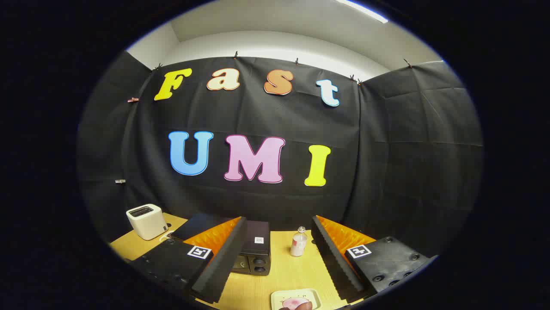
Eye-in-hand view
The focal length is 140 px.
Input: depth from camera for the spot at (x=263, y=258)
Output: It's roughly 0.302 m from the lens.
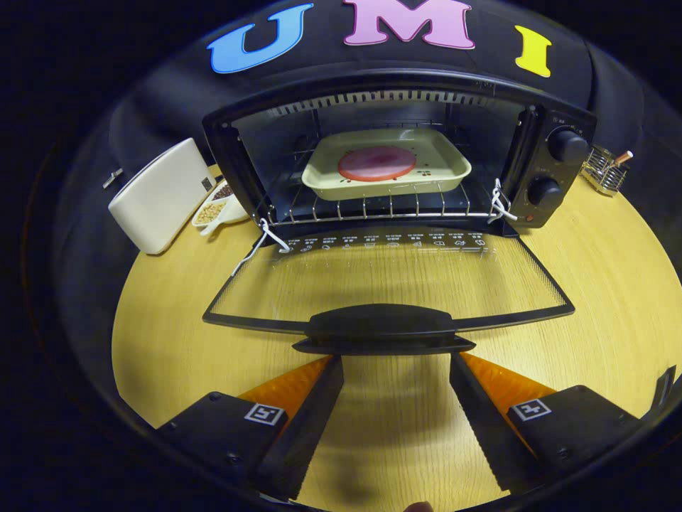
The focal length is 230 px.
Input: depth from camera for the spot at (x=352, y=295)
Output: It's roughly 0.231 m from the lens.
